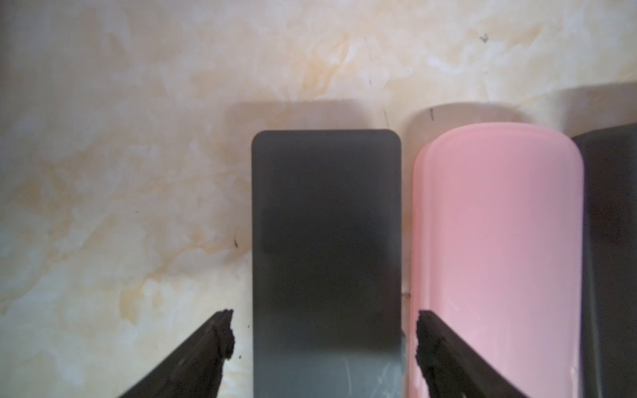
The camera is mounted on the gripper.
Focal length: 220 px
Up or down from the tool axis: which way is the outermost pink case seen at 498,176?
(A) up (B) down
A
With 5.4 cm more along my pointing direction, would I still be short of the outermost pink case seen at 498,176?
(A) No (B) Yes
A
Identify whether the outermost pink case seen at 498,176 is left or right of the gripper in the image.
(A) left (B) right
B
